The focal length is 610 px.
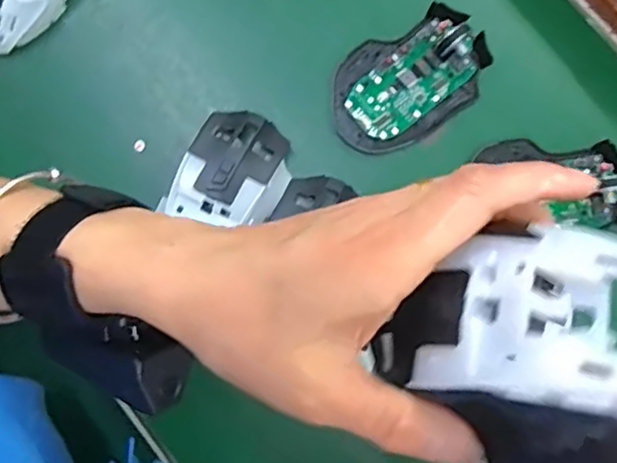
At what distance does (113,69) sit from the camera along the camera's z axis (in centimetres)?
40.9

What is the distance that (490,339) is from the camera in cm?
18.8

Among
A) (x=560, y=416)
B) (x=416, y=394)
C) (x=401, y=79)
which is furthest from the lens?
(x=401, y=79)

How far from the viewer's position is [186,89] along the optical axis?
407 mm

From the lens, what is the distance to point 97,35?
412 mm

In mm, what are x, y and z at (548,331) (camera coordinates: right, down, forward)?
(70, 28, 182)

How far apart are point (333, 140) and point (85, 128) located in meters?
0.167

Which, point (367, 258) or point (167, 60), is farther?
point (167, 60)

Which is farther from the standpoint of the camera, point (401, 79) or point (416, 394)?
point (401, 79)

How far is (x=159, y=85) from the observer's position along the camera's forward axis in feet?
1.333

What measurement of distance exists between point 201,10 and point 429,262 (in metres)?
0.294

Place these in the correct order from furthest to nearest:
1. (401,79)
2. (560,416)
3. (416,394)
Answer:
(401,79), (416,394), (560,416)

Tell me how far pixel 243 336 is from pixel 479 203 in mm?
87

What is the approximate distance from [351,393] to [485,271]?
57mm

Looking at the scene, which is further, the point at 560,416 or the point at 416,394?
the point at 416,394

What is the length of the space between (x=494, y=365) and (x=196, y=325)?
98 mm

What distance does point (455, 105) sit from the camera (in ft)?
1.342

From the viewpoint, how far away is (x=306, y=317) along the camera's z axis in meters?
0.196

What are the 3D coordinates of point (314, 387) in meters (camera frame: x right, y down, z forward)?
(0.002, 0.047, 0.197)

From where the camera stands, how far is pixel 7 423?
277 millimetres

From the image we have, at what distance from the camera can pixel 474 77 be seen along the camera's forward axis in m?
0.409

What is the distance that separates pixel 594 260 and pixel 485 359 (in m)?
0.045

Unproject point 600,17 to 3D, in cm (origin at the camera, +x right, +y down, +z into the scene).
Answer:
(20.9, -15.3, 41.8)
